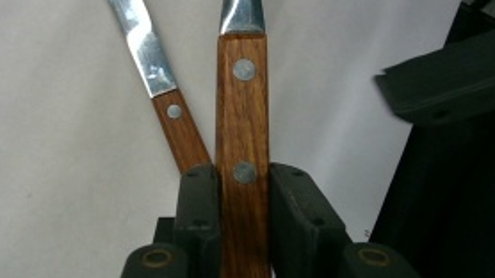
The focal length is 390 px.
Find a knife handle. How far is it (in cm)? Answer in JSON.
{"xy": [171, 109], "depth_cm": 16.4}
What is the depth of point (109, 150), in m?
0.168
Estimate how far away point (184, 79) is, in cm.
17.6
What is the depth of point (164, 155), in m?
0.171
